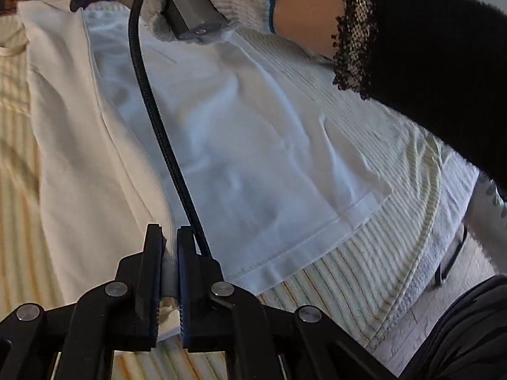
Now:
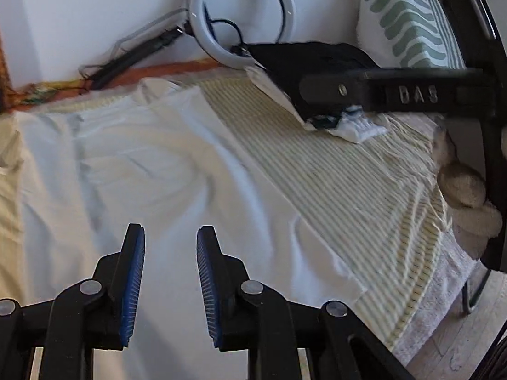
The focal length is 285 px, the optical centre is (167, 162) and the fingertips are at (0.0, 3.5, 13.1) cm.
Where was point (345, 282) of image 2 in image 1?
[375, 178]
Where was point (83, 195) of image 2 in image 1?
[101, 75]
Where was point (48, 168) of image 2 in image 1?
[61, 46]
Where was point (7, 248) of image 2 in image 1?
[6, 119]
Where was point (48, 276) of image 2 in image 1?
[63, 141]
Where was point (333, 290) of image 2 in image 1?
[367, 183]
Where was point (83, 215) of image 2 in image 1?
[102, 90]
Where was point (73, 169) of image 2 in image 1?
[89, 50]
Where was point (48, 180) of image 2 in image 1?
[61, 58]
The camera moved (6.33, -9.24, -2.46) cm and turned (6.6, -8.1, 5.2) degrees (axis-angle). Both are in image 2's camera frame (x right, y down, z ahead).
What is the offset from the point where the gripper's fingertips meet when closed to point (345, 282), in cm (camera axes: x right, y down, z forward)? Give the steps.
In image 1: (375, 178)
Lens distortion: too large to triangulate
Depth by eye ≈ 21.4 cm
Right of the camera ≈ 16.9 cm
Down from the camera ≈ 11.5 cm
From the fingertips = (right, down, depth) - fingertips = (16.9, 11.5, 21.4) - (0.0, 3.5, 13.1) = (16.9, 8.0, 8.3) cm
Between the fingers? no
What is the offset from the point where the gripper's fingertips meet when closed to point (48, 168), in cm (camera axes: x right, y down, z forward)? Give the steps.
In image 1: (61, 46)
Lens distortion: too large to triangulate
Depth by eye ≈ 32.9 cm
Right of the camera ≈ -14.7 cm
Down from the camera ≈ 0.7 cm
From the fingertips = (right, down, depth) - fingertips = (-14.7, 0.7, 32.9) - (0.0, 3.5, 13.1) = (-14.7, -2.8, 19.8) cm
Between the fingers? no
